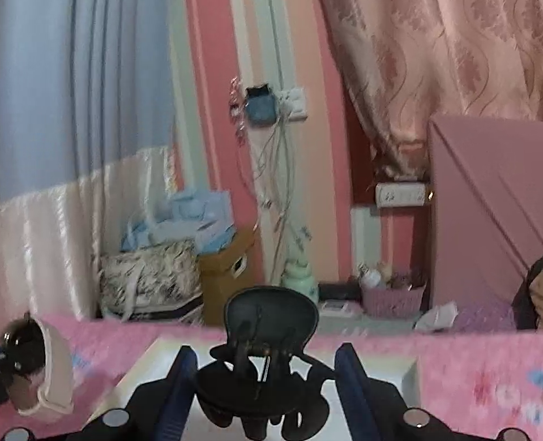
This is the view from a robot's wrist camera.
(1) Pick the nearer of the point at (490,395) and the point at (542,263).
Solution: The point at (490,395).
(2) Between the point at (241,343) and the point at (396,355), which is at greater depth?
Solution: The point at (396,355).
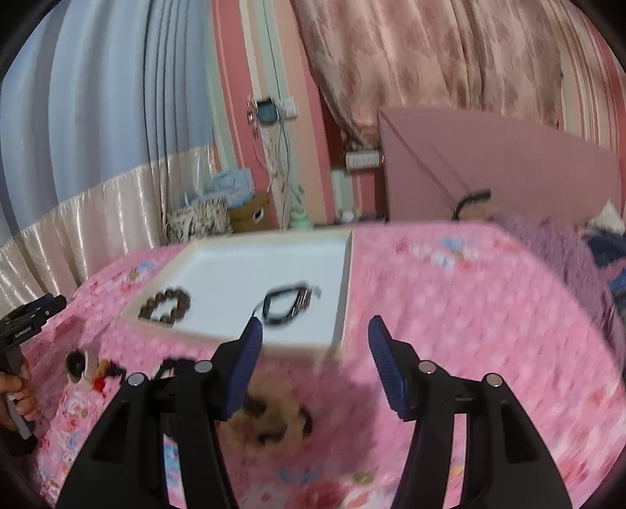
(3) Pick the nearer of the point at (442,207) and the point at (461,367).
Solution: The point at (461,367).
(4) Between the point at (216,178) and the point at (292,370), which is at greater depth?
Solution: The point at (216,178).
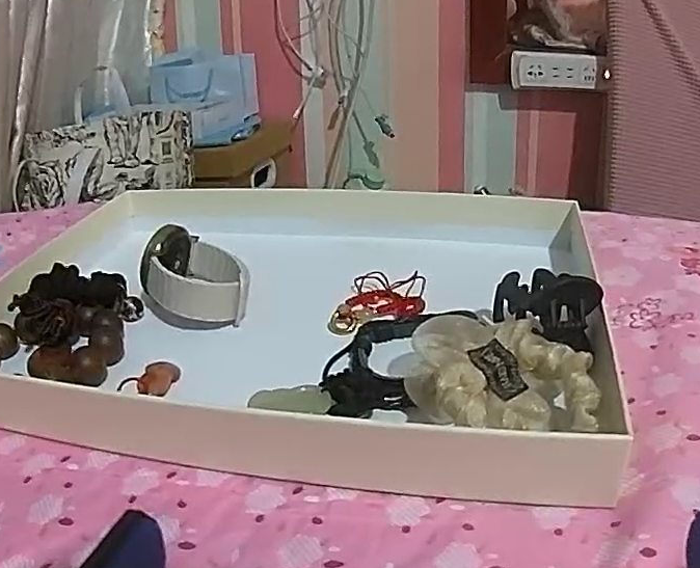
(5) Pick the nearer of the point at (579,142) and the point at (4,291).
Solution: The point at (4,291).
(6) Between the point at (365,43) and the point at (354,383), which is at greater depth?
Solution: The point at (365,43).
